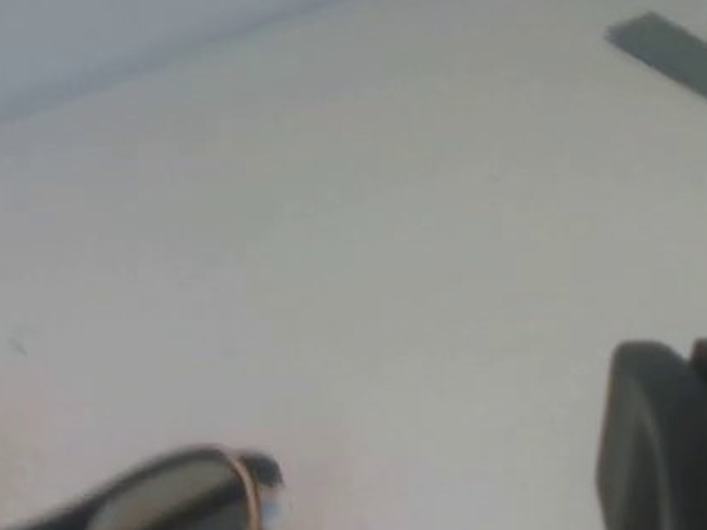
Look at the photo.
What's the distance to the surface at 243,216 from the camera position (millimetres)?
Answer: 579 mm
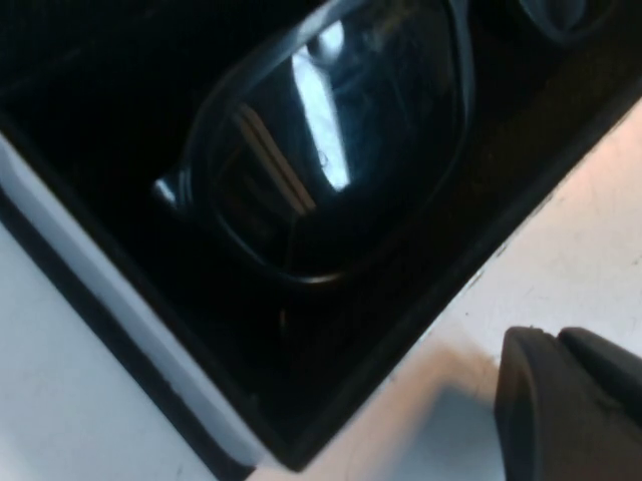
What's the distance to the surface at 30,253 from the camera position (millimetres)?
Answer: 111 mm
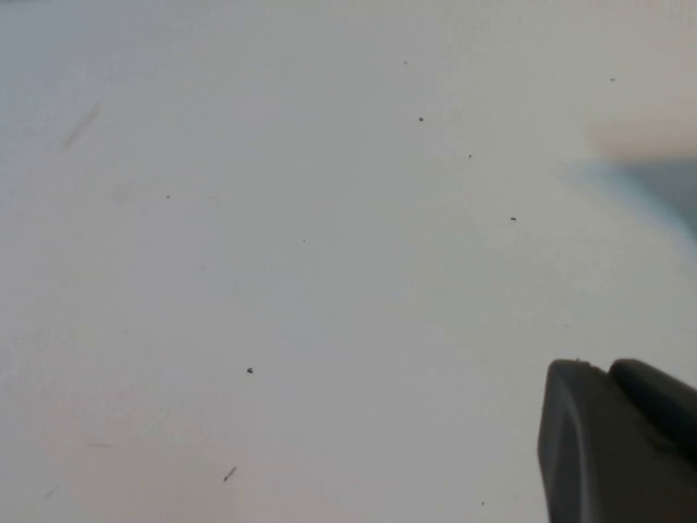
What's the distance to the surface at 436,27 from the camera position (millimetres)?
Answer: 496 mm
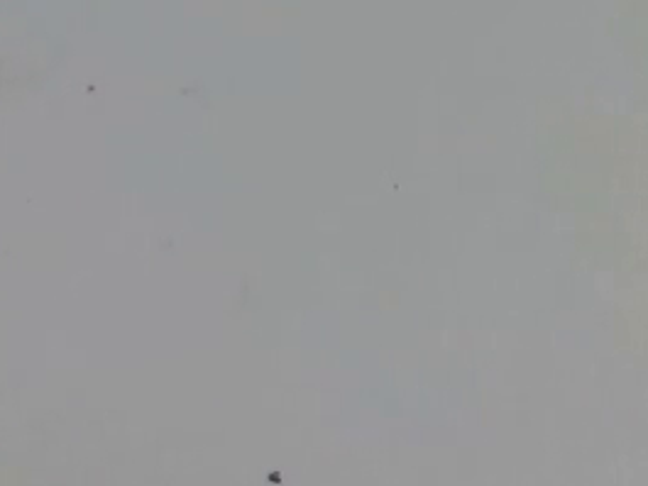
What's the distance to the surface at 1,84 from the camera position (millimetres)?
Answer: 380 mm
